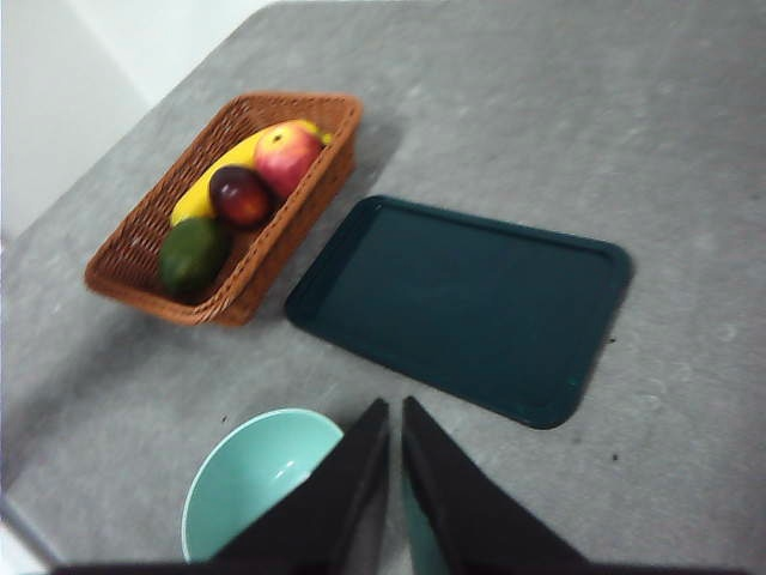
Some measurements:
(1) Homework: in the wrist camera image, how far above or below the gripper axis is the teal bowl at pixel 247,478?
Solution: 19.5 centimetres down
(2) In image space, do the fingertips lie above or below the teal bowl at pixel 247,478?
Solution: above
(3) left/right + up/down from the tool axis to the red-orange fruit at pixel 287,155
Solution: 10.2 centimetres left / 0.1 centimetres up
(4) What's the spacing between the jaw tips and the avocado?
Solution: ~43.2 centimetres
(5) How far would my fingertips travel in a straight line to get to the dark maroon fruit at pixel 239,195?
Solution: ~44.6 centimetres
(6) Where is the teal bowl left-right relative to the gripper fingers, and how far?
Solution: 10.4 centimetres left
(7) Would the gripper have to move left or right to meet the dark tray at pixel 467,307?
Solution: right
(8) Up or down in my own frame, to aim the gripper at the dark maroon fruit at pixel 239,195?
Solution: down
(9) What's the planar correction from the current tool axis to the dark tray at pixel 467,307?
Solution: 6.1 centimetres right / 10.3 centimetres down
